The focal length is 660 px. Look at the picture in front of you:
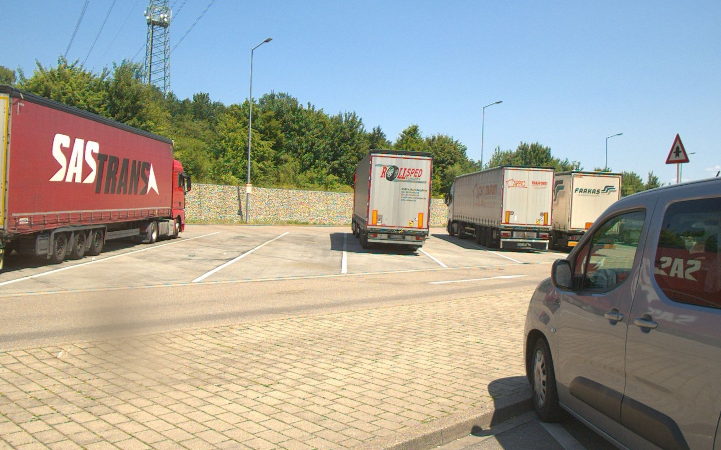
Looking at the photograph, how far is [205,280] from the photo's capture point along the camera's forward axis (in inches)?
625

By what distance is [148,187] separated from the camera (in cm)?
2467

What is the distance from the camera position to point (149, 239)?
25476 mm

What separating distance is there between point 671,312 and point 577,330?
1.23 metres

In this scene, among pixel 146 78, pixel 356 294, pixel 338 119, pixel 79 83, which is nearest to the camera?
pixel 356 294

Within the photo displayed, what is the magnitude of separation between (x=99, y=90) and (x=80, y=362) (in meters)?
42.3

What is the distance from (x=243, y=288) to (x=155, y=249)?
10.5m

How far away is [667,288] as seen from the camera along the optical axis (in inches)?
139

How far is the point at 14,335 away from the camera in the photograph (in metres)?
8.05

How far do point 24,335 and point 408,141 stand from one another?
189 ft

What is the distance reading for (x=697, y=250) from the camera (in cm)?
338

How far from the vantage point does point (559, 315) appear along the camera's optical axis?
16.2 feet

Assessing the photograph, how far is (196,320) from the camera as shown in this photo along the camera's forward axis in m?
9.43

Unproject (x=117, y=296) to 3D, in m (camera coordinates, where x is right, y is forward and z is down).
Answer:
(-4.58, 12.49, 1.28)

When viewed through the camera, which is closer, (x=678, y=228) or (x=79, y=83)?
(x=678, y=228)

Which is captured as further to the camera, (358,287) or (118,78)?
(118,78)

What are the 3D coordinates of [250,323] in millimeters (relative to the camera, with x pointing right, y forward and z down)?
(-1386, 8308, 1186)

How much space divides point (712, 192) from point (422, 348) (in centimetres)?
444

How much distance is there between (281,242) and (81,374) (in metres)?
24.8

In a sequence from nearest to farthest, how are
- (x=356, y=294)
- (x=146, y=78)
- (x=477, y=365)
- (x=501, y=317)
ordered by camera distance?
1. (x=477, y=365)
2. (x=501, y=317)
3. (x=356, y=294)
4. (x=146, y=78)

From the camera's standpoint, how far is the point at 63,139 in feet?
56.6

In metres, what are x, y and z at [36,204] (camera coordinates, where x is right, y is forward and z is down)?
(-7.78, 15.88, -0.47)

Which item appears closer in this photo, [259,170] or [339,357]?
[339,357]
